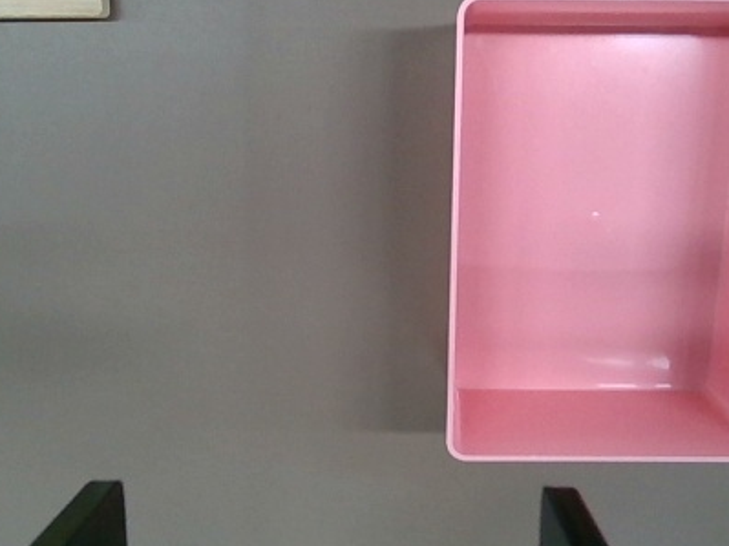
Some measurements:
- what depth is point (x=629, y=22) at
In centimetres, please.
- 51.2 cm
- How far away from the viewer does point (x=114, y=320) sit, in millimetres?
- 603 mm
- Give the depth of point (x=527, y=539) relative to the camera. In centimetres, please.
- 64.3 cm
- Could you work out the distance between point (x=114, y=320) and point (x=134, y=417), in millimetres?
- 89 mm
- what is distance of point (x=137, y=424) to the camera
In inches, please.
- 24.7 in
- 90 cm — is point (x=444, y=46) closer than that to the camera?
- yes
